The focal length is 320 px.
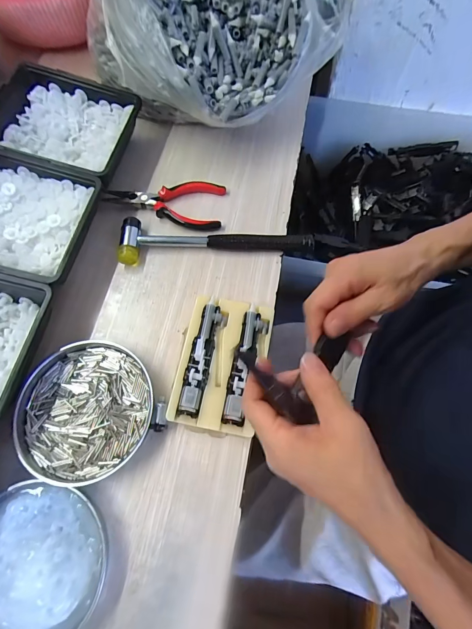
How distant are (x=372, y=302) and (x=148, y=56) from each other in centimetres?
36.5

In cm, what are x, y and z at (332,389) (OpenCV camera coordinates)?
(6.9, 5.4, 23.3)

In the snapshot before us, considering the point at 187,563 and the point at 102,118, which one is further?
the point at 102,118

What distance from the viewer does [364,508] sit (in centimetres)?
20.8

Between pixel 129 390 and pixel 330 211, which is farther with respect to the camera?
pixel 330 211

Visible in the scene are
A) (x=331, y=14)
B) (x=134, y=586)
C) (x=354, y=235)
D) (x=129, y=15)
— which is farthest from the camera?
(x=354, y=235)

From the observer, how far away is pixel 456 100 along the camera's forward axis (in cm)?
55.9

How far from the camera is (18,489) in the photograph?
299 mm

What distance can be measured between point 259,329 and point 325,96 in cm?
49.6

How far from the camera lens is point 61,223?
1.239 feet

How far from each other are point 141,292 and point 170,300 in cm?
3.8

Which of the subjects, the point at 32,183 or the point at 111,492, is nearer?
the point at 111,492

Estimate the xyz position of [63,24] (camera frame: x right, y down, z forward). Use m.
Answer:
(-0.264, -0.445, 0.497)

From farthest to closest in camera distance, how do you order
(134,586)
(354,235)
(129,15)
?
(354,235) > (129,15) > (134,586)

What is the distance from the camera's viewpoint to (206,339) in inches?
13.59

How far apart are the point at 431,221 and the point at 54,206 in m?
0.65

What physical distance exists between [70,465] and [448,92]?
77.9 cm

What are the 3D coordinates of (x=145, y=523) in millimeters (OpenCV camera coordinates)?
(-86, 198, 306)

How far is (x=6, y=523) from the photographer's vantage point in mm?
290

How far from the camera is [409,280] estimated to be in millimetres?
268

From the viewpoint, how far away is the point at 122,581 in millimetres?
289

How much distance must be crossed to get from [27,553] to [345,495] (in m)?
0.28

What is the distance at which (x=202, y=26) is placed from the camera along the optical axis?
413 millimetres
